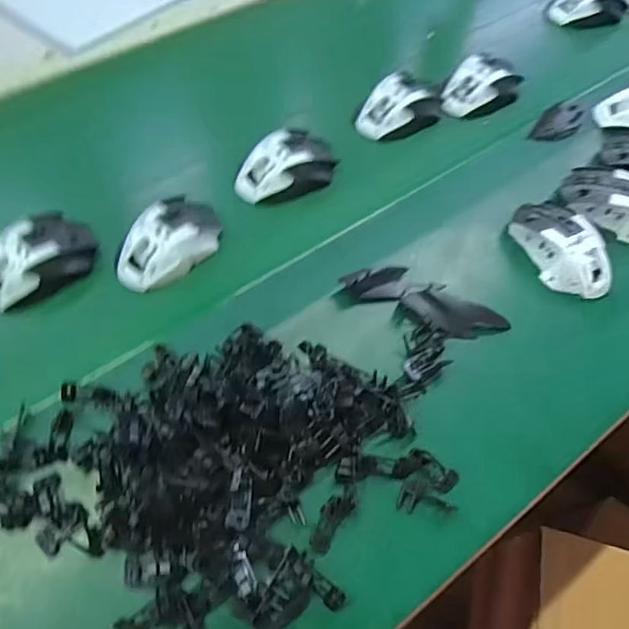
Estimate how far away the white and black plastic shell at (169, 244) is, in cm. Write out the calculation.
Opposite edges: (116, 276), (212, 207)
Real size ≈ 11.5 cm
Apparent size = √((212 − 116)² + (276 − 207)²) = 118 px
Focal length ≈ 530 px
Distance from the camera = focal length × real size ÷ apparent size = 530 × 11.5 ÷ 118 = 51.7 cm
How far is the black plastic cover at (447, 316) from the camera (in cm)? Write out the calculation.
Opposite edges: (401, 296), (506, 331)
Real size ≈ 10.4 cm
Apparent size = √((506 − 401)² + (331 − 296)²) = 111 px
Distance from the camera = focal length × real size ÷ apparent size = 530 × 10.4 ÷ 111 = 49.7 cm
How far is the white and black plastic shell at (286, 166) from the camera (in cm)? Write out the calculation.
Opposite edges: (234, 188), (332, 150)
Real size ≈ 11.2 cm
Apparent size = √((332 − 234)² + (188 − 150)²) = 105 px
Distance from the camera = focal length × real size ÷ apparent size = 530 × 11.2 ÷ 105 = 56.5 cm
